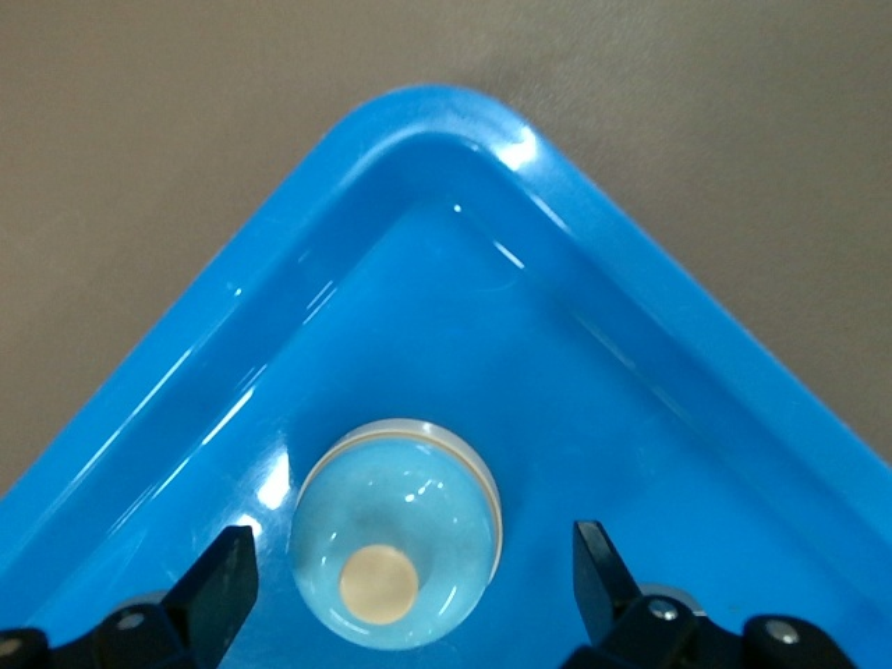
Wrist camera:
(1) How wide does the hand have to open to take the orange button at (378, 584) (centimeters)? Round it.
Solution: around 2 cm
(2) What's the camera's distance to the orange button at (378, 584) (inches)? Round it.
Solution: around 5 in
